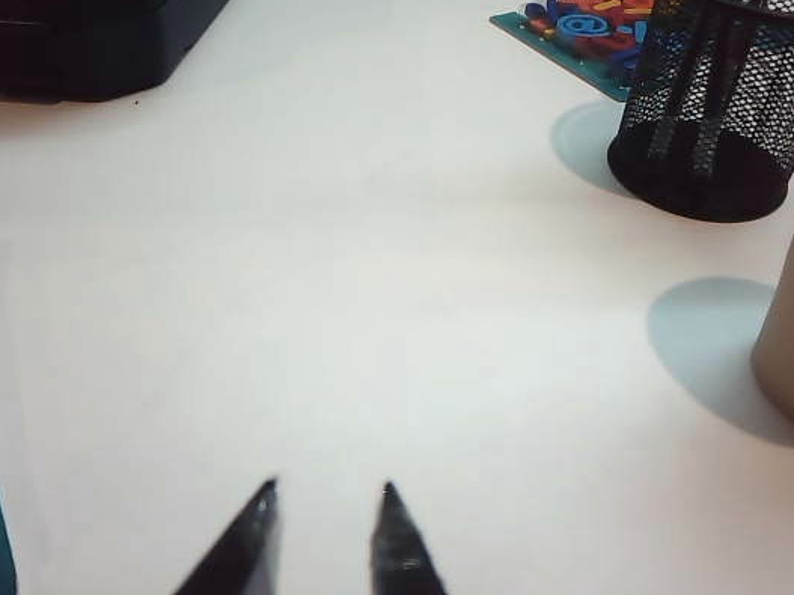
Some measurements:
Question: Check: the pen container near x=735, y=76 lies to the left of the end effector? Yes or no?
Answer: No.

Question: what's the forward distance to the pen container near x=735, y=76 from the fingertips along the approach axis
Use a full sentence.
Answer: Along the tool axis, the pen container near x=735, y=76 sits beyond the tool tip by 0.200 metres.

